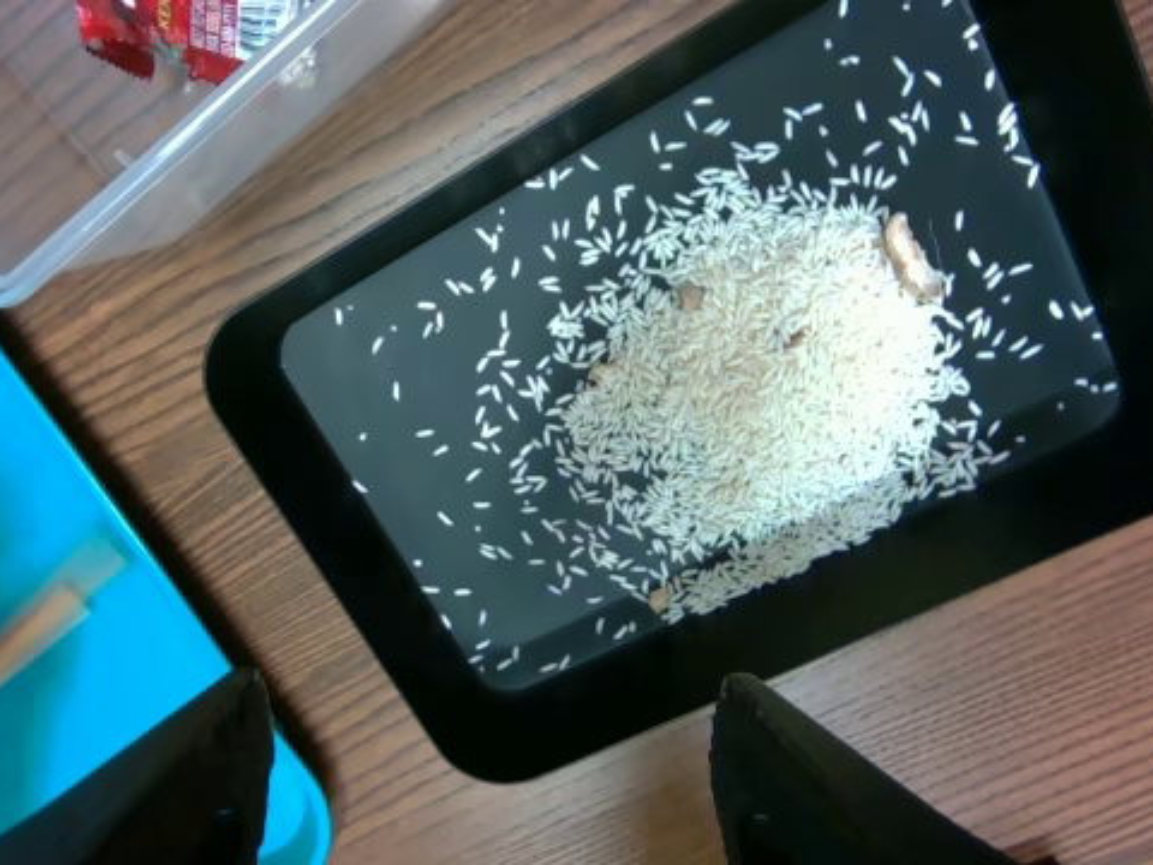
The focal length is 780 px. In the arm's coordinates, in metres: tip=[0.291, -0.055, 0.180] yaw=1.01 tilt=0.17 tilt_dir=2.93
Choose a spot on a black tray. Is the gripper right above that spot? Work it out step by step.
Black tray: pixel (1144, 455)
Going straight down, the gripper lands at: (522, 385)
Offset right in the picture ≈ 0.206 m
Offset up in the picture ≈ -0.016 m
Picture right, in the arm's axes = (cos(yaw), sin(yaw)) = (cos(1.01), sin(1.01)) = (0.532, 0.847)
Picture up, in the arm's axes = (-sin(yaw), cos(yaw)) = (-0.847, 0.532)
Move = offset right · picture right + offset up · picture up = 0.206 · (0.532, 0.847) + (-0.016) · (-0.847, 0.532) = (0.123, 0.166) m
Target = tip + move = (0.291, -0.055) + (0.123, 0.166) = (0.414, 0.111) m
Distance to move = √(0.123² + 0.166²) = 0.207 m
Lined up (within 0.02 m)? 0.207 ≥ 0.02, so no
